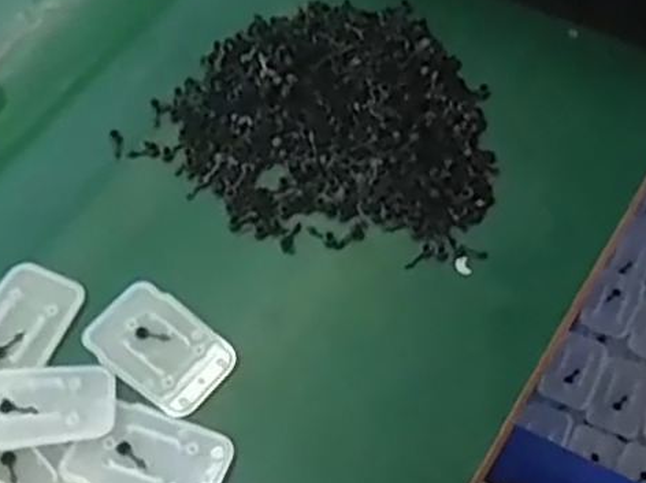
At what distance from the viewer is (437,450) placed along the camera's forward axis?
0.400 m

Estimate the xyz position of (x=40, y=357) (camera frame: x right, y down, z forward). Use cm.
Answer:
(-13.4, 5.5, 42.1)

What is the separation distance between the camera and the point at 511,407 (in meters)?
0.404

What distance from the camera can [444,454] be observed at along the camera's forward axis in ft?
1.307

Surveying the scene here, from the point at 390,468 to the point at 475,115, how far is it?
0.655ft

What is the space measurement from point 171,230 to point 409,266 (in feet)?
0.407

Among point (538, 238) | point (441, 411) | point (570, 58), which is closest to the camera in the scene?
point (441, 411)

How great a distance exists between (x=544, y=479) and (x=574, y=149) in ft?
0.713

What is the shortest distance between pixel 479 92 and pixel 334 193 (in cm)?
10.5

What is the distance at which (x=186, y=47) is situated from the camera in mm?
510

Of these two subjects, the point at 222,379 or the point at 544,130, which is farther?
the point at 544,130

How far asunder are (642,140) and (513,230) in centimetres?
9.5

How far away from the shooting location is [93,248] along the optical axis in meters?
0.453

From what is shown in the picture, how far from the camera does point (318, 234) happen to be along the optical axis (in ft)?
1.486

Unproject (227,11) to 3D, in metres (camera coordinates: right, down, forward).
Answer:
(-0.056, -0.135, 0.523)

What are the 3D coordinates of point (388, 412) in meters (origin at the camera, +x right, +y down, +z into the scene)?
(0.030, 0.080, 0.409)

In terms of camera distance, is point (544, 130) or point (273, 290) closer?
point (273, 290)

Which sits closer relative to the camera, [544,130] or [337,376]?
[337,376]

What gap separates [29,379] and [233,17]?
24.1 centimetres

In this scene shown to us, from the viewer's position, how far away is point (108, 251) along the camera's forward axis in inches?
17.78

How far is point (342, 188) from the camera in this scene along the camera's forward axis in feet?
1.522

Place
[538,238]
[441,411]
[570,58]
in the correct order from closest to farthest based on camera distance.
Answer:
[441,411], [538,238], [570,58]

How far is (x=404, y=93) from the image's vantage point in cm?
48.9
